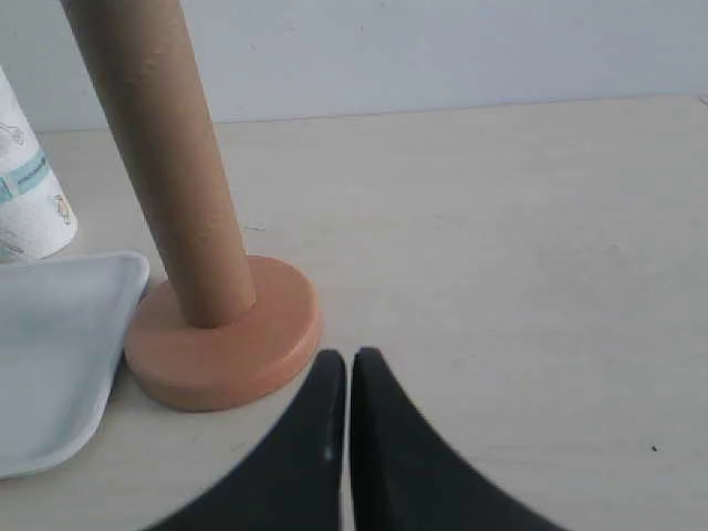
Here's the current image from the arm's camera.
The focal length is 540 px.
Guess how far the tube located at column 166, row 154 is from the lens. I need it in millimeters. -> 272 millimeters
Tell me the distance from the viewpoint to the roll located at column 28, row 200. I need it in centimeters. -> 44.7 centimeters
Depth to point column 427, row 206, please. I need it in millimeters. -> 492 millimeters
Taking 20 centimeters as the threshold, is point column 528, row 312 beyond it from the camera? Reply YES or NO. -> YES
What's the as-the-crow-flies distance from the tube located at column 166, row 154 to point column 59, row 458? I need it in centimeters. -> 17.9 centimeters
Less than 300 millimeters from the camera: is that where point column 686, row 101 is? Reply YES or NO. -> NO
